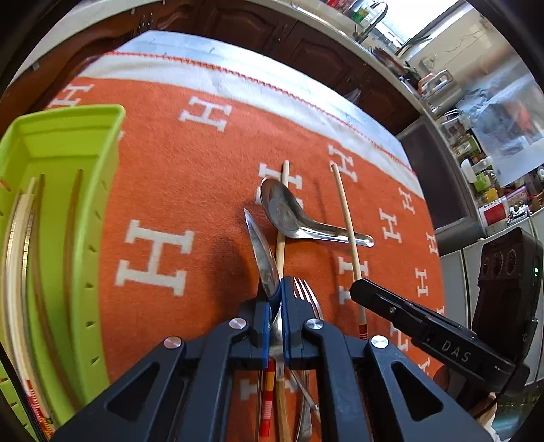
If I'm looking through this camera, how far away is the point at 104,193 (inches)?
3.9
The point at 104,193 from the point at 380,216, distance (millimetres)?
293
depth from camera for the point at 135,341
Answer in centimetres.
9.4
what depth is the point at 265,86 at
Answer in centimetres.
24.3
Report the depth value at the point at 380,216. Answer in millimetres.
251
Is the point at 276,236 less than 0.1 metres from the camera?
Nope.
